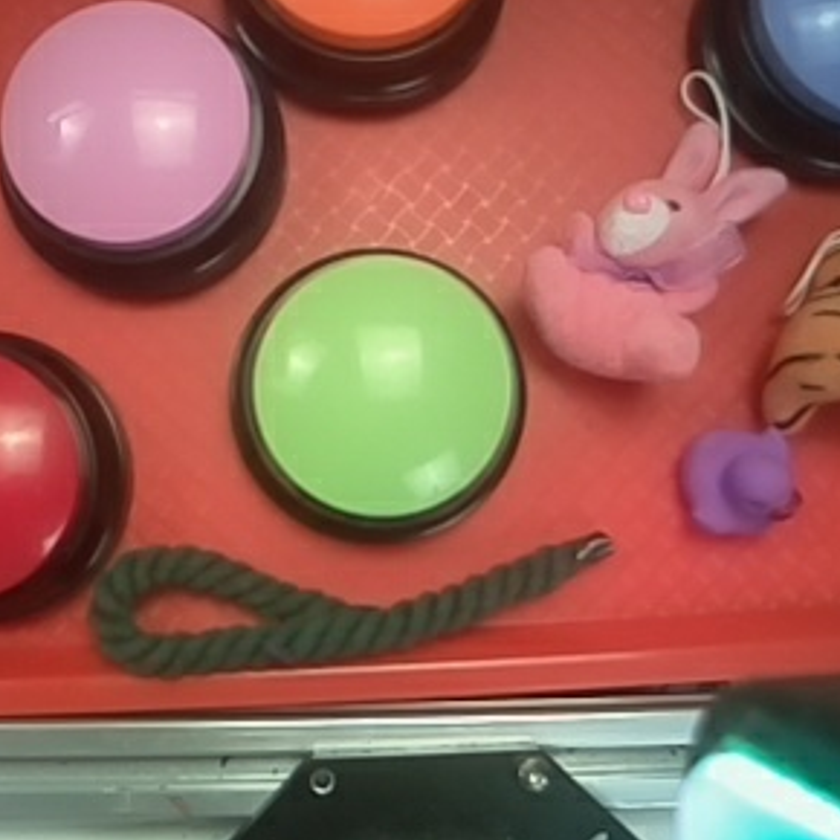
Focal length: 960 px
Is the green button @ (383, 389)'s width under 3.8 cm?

no

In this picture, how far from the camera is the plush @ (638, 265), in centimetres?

The depth of the plush @ (638, 265) is 27.0 cm.

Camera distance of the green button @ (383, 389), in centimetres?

The green button @ (383, 389) appears at a camera distance of 26.4 cm.

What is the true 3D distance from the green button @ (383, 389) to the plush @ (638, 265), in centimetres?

The straight-line distance between the green button @ (383, 389) and the plush @ (638, 265) is 8.1 cm.

